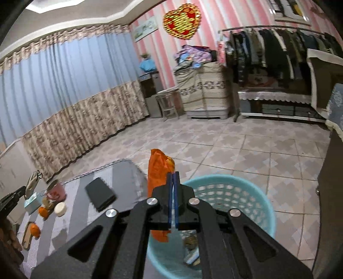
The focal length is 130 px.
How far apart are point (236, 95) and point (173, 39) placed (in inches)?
64.75

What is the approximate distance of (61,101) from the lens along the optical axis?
1657 millimetres

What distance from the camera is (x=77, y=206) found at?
1.045ft

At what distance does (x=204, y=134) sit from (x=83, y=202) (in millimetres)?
1495

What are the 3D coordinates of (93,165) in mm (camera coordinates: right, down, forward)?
(-1147, 365, 1659)

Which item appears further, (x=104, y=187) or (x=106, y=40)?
(x=106, y=40)

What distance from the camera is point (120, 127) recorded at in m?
2.745

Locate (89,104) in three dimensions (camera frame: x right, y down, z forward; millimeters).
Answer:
(-1597, -695, 2130)

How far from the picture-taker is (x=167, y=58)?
7.835 feet

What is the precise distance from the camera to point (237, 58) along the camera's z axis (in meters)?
1.289

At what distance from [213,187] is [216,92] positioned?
1746mm

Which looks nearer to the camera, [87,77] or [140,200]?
[140,200]

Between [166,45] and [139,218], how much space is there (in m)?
2.945

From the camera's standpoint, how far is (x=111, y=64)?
2.276 m

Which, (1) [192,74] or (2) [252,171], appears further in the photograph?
(1) [192,74]

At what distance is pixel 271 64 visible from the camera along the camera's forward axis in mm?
1024

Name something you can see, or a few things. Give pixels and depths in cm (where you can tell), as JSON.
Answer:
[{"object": "light-blue trash basket", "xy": [266, 205], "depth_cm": 18.3}, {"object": "round white lid", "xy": [59, 208]}, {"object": "orange plastic wrapper", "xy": [158, 171], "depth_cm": 13.0}, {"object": "black phone", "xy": [100, 194], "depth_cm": 34.1}]

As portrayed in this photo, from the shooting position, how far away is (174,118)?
2.547 m
